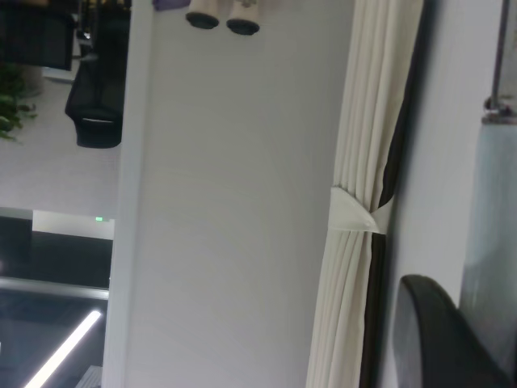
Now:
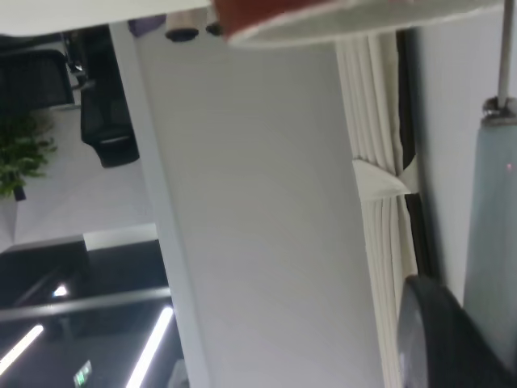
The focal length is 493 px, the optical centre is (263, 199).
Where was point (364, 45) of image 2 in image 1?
[373, 79]
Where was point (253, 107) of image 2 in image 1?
[249, 112]
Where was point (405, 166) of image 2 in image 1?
[380, 205]
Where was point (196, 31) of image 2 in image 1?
[217, 22]
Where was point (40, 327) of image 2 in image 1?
out of view
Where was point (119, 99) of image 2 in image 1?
[116, 83]
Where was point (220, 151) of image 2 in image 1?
[204, 145]
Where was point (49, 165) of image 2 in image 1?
[23, 130]
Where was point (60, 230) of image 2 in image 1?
[12, 198]
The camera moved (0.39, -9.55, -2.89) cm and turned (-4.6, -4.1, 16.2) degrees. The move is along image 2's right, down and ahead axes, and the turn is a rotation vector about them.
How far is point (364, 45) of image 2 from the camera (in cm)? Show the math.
Same point in image 1: (373, 79)
Lens distortion: small
With the camera's turn undone = (373, 79) rotated by (4.6, 4.1, -16.2) degrees = (368, 2)
Parallax in y = 2 − 45 = -43 px
Pixels from centre = 2 − 199 = -197 px
Depth = (focal length × move down − pixels from centre × move ahead) ÷ parallax = (493 × (-9.55) − (-197) × (-2.89)) ÷ (-43) = (-4708.15 − 569.33) ÷ (-43) = -5277.48 ÷ (-43) = 122.7 cm
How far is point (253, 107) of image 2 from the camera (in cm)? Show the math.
Same point in image 1: (249, 112)
Lens distortion: small
With the camera's turn undone = (249, 112) rotated by (4.6, 4.1, -16.2) degrees = (254, 74)
Parallax in y = 74 − 107 = -33 px
Pixels from centre = 74 − 199 = -125 px
Depth = (focal length × move down − pixels from centre × move ahead) ÷ parallax = (493 × (-9.55) − (-125) × (-2.89)) ÷ (-33) = (-4708.15 − 361.25) ÷ (-33) = -5069.4 ÷ (-33) = 153.6 cm
